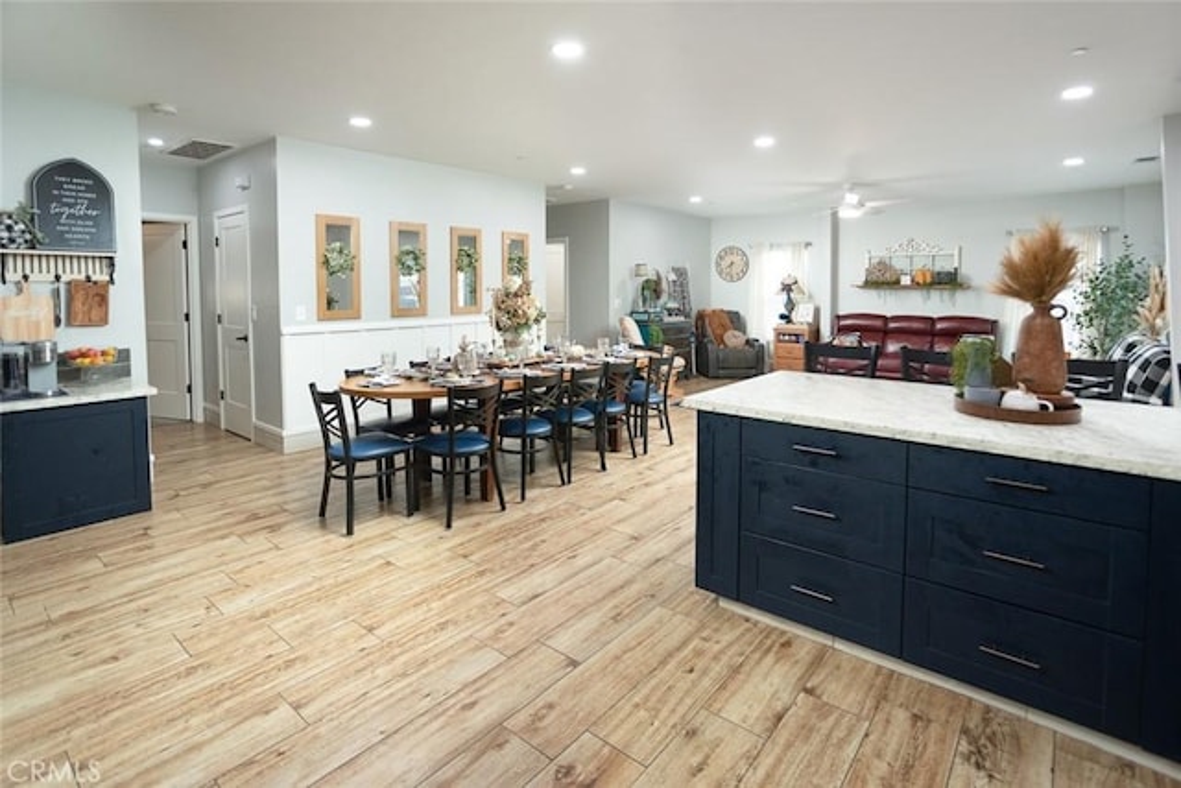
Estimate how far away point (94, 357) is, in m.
4.36
